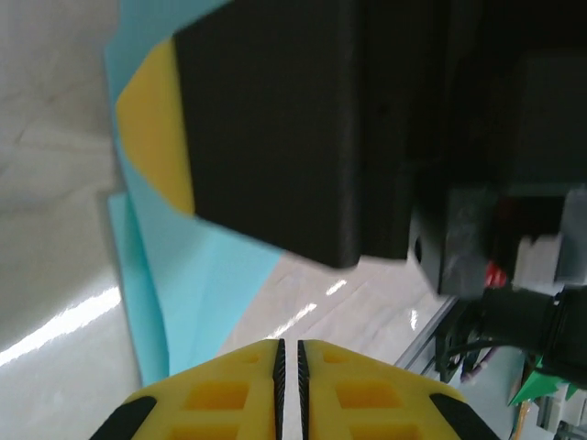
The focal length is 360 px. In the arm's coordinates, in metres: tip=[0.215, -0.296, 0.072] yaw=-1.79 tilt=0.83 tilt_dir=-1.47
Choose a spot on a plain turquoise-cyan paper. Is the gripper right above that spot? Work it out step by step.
Plain turquoise-cyan paper: at (208, 269)
Spot straight below the gripper: (178, 295)
Gap right in the picture ≈ 0.013 m
Gap up in the picture ≈ 0.007 m
Picture right, in the arm's axes = (cos(yaw), sin(yaw)) = (cos(-1.79), sin(-1.79)) = (-0.217, -0.976)
Picture up, in the arm's axes = (-sin(yaw), cos(yaw)) = (0.976, -0.217)
Move = gap right × picture right + gap up × picture up = 0.013 × (-0.217, -0.976) + 0.007 × (0.976, -0.217) = (0.004, -0.014) m
New position = tip + move = (0.215, -0.296) + (0.004, -0.014) = (0.219, -0.310) m
Distance to move = √(0.004² + (-0.014)²) = 0.015 m
Lined up (within 0.02 m)? 0.015 < 0.02, so yes
